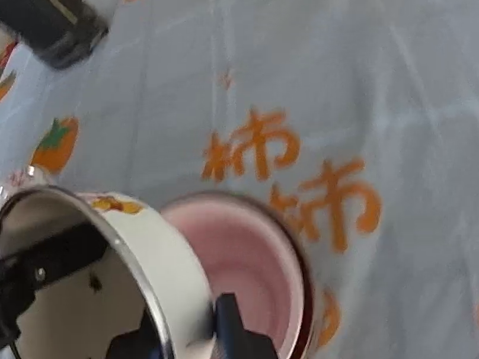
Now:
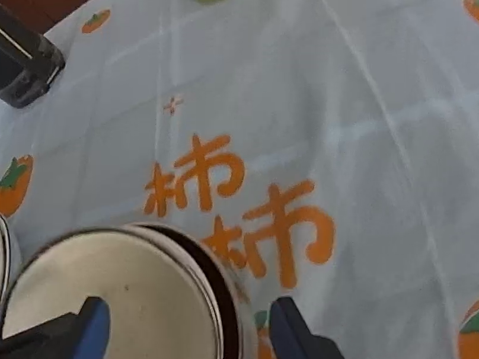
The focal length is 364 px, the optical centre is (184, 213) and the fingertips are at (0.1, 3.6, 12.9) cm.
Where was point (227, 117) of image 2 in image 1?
[283, 94]
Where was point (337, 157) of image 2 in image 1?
[384, 142]
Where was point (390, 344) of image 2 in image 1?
[422, 308]
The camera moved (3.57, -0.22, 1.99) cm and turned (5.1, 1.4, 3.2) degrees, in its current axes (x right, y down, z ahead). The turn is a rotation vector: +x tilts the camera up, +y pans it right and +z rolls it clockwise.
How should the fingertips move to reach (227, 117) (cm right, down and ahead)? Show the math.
Match in image 1: (283, 94)
Lens distortion: too large to triangulate
Depth ≈ 26.5 cm
Right of the camera ≈ 3.2 cm
Down from the camera ≈ -7.3 cm
From the fingertips = (right, down, depth) − fingertips = (3.2, -7.3, 26.5) − (0.1, 3.6, 12.9) = (3.1, -10.9, 13.6) cm
Between the fingers? no
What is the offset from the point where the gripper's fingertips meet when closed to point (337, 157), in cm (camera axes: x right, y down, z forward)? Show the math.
Match in image 1: (384, 142)
Lens distortion: too large to triangulate
Depth ≈ 20.4 cm
Right of the camera ≈ 9.2 cm
Down from the camera ≈ -3.4 cm
From the fingertips = (right, down, depth) − fingertips = (9.2, -3.4, 20.4) − (0.1, 3.6, 12.9) = (9.1, -7.0, 7.5) cm
Between the fingers? no
